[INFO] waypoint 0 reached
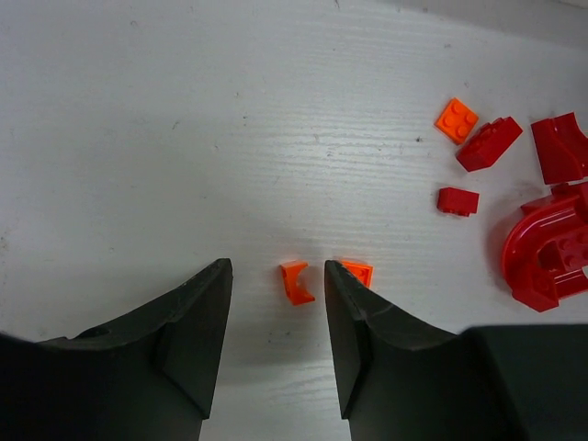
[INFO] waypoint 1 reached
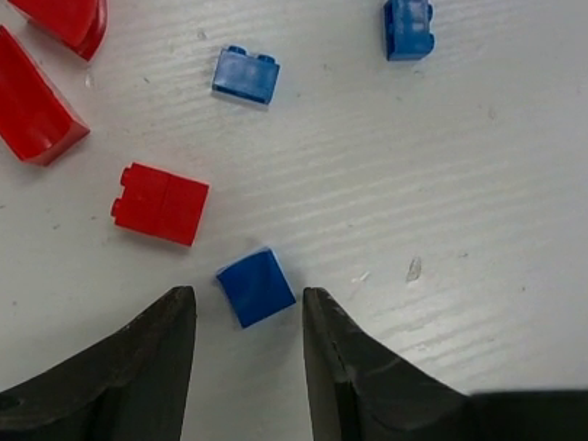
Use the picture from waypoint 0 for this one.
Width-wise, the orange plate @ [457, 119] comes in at 17 mm.
